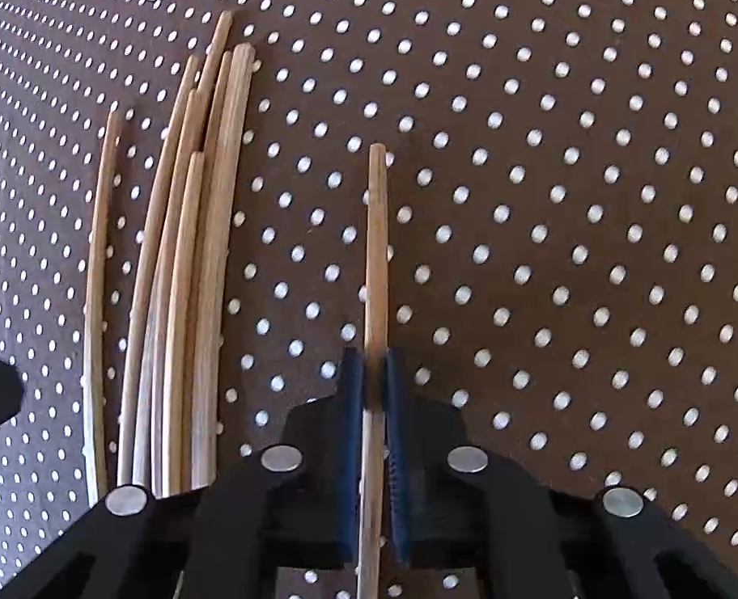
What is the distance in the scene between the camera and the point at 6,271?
0.18m

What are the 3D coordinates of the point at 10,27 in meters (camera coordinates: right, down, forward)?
(-0.213, -0.151, 0.203)

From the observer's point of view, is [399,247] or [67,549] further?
[399,247]

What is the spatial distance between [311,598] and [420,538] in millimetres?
81

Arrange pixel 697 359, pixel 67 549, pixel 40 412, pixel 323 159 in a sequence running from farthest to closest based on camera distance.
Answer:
pixel 40 412 > pixel 323 159 > pixel 697 359 > pixel 67 549

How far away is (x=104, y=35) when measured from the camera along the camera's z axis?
0.17m

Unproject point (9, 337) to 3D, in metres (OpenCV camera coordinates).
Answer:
(-0.152, 0.021, 0.172)

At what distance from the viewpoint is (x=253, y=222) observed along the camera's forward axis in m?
0.14

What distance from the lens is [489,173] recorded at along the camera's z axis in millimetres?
123

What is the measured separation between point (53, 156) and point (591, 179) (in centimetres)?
20.0

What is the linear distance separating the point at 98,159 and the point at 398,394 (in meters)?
0.14

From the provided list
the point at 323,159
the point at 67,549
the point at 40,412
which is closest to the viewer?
the point at 67,549

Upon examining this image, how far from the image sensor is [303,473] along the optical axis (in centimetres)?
7.9

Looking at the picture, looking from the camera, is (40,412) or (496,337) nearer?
(496,337)

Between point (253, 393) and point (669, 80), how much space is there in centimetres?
14.6

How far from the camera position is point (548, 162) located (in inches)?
4.68

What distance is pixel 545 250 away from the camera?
0.12 m

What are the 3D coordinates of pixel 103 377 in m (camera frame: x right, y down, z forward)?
(-0.090, 0.029, 0.153)

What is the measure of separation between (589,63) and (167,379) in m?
0.15

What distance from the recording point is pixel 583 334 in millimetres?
114

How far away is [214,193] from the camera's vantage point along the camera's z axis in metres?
0.14

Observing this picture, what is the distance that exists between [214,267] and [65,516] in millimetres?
123

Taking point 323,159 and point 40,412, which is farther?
point 40,412
